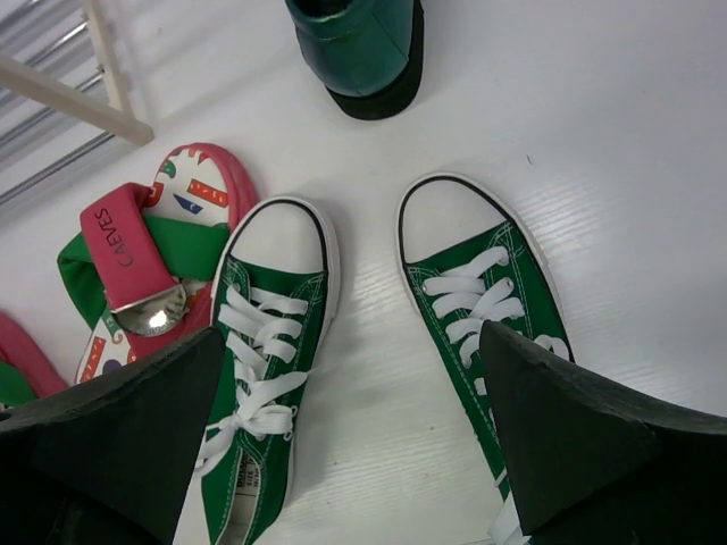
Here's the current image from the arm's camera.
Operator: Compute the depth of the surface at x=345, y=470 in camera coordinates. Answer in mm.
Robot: 350 millimetres
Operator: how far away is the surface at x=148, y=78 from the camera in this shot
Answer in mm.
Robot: 429 millimetres
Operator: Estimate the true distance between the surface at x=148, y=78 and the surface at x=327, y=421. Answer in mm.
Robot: 362 millimetres
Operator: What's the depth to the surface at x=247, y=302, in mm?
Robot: 306 millimetres
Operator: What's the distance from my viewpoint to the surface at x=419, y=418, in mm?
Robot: 335 millimetres
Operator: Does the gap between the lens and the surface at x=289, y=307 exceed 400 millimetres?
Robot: no
